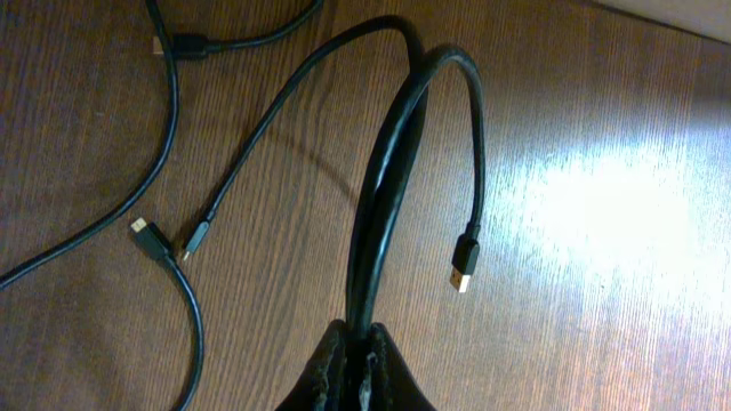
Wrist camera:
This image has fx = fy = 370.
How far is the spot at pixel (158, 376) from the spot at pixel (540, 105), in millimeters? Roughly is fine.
roughly 328 millimeters
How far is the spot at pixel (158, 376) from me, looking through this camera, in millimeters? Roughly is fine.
roughly 237 millimeters
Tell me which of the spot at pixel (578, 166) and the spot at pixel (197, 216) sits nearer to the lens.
the spot at pixel (197, 216)
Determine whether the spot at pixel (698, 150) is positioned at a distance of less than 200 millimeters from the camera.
no
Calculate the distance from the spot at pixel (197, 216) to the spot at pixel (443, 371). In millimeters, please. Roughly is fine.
roughly 202 millimeters
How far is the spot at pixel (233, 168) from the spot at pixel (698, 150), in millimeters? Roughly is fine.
roughly 366 millimeters
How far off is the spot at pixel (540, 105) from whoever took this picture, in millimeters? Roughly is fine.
roughly 280 millimeters
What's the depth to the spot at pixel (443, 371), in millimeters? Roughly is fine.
roughly 265 millimeters
